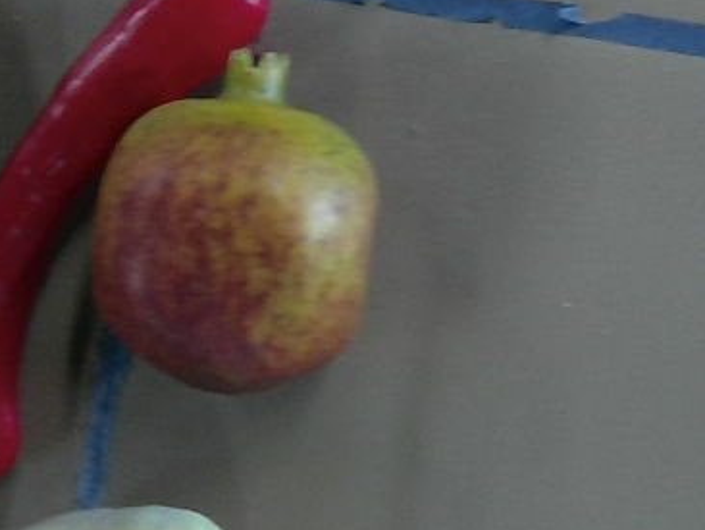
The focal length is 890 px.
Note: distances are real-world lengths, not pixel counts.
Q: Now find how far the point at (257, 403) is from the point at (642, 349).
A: 0.121 m.
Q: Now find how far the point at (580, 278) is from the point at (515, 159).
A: 0.042 m.
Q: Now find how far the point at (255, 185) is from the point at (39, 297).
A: 0.110 m.
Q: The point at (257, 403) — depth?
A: 0.279 m.
